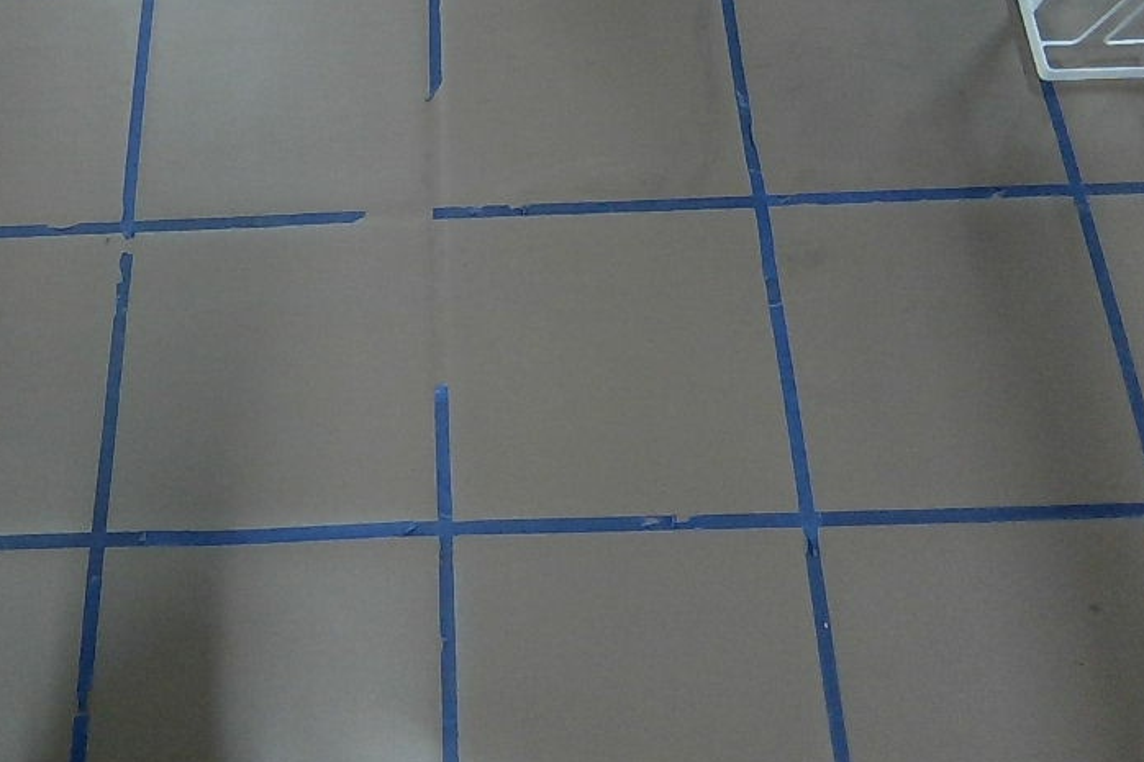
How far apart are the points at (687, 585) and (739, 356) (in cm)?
16.7
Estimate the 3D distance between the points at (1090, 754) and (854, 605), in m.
0.160
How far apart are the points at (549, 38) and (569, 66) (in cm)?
3.0
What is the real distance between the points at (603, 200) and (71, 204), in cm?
41.8
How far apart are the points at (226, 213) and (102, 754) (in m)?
0.390
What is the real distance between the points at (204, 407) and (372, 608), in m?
0.188
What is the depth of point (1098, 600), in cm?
74.6
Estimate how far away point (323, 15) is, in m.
0.963
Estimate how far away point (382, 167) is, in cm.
90.3
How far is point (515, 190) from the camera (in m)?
0.889
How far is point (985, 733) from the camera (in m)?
0.716
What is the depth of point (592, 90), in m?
0.921
